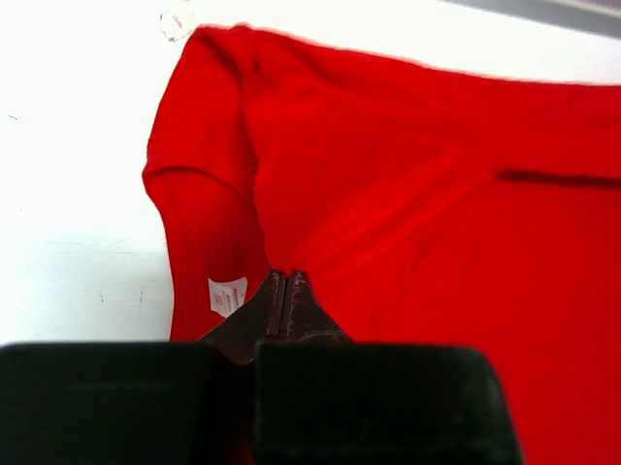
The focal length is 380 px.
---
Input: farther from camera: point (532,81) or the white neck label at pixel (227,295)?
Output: Of point (532,81) and the white neck label at pixel (227,295), the more remote from the camera is point (532,81).
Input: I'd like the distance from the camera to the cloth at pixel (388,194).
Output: In this image, the depth of the cloth at pixel (388,194) is roughly 25.7 cm.
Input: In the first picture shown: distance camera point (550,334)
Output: From the look of it, point (550,334) is 32.1 cm from the camera.
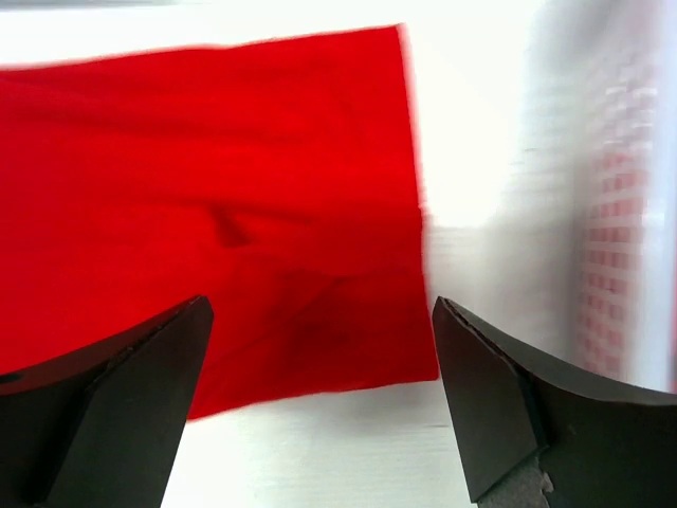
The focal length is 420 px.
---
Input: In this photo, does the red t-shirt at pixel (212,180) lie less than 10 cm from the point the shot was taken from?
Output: No.
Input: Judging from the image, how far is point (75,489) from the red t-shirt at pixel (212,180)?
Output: From point (75,489) to the red t-shirt at pixel (212,180) it is 16.9 cm.
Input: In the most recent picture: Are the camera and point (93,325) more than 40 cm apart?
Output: No.
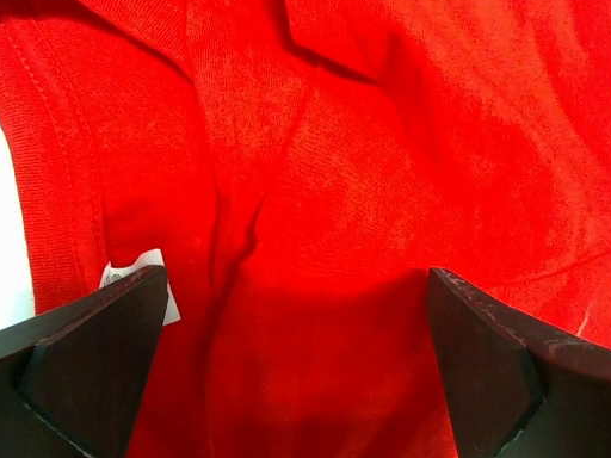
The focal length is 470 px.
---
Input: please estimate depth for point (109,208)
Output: From where the picture was taken, point (109,208) is about 13.7 cm away.
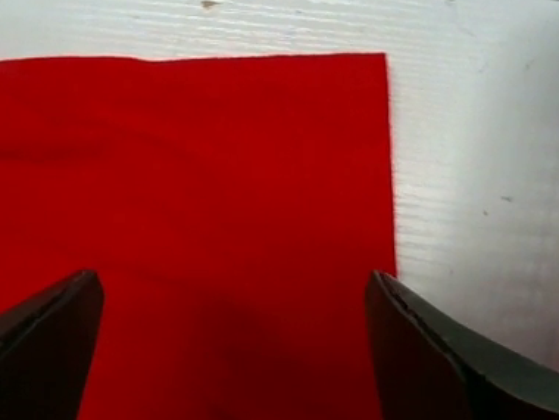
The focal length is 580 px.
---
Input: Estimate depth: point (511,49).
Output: Looking through the camera, point (511,49) is about 23.1 cm away.
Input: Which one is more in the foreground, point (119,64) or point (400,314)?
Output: Comparing how far point (119,64) and point (400,314) are from the camera, the nearer is point (400,314).
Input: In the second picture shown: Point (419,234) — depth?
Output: The z-distance from the camera to point (419,234) is 22.4 cm.
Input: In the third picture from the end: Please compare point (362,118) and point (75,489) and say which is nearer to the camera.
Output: Point (362,118) and point (75,489) differ in depth, and the closer of them is point (75,489).
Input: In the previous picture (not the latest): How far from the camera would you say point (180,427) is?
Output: Point (180,427) sits 14.7 cm from the camera.
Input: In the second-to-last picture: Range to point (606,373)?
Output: Measured from the camera, point (606,373) is 6.6 cm away.
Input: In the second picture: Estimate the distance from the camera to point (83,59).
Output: The estimated depth of point (83,59) from the camera is 21.9 cm.
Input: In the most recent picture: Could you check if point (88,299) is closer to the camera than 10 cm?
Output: No.
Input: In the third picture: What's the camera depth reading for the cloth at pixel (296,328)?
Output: The range from the camera to the cloth at pixel (296,328) is 15.5 cm.
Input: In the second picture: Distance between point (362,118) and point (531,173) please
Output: Point (362,118) and point (531,173) sit about 9.7 cm from each other.
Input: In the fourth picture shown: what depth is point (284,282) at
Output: Point (284,282) appears at a camera distance of 22.3 cm.
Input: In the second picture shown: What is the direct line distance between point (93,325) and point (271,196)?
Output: A straight line from point (93,325) to point (271,196) would be 12.1 cm long.
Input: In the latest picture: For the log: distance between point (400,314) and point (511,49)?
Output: The distance of point (400,314) from point (511,49) is about 15.8 cm.
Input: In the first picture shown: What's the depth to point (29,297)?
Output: In camera coordinates, point (29,297) has a depth of 24.2 cm.
